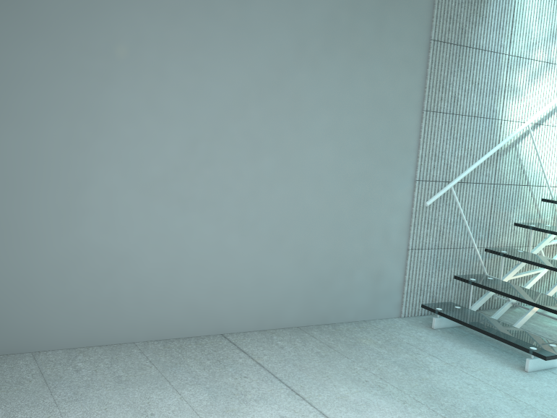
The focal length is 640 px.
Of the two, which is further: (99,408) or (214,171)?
(214,171)

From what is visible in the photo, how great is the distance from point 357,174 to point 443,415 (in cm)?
137

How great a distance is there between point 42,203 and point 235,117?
0.96m

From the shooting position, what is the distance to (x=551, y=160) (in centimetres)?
427

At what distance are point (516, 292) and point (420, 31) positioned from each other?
1.53m

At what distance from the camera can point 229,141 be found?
3.07 meters

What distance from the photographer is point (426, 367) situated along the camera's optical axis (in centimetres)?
305

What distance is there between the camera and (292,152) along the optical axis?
326cm

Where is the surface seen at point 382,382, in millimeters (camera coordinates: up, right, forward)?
(-741, 446, 2813)

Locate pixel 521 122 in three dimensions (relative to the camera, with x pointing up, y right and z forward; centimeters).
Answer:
(55, 156, 409)

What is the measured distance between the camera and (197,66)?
9.59 ft

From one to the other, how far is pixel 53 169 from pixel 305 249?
1.35 m

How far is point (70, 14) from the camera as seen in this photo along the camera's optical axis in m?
2.61

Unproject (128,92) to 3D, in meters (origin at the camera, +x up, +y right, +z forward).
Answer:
(0.51, -0.66, 2.78)

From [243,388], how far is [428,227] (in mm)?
1678

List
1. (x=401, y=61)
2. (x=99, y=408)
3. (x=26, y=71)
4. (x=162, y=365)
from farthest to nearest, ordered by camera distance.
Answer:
(x=401, y=61), (x=162, y=365), (x=26, y=71), (x=99, y=408)

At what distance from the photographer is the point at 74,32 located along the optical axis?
2.63 meters

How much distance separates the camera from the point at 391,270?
12.2ft

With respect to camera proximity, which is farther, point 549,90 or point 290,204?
point 549,90

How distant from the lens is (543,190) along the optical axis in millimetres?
4273

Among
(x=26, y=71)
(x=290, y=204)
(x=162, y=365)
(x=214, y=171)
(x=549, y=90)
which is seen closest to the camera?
(x=26, y=71)

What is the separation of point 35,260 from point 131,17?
112 cm
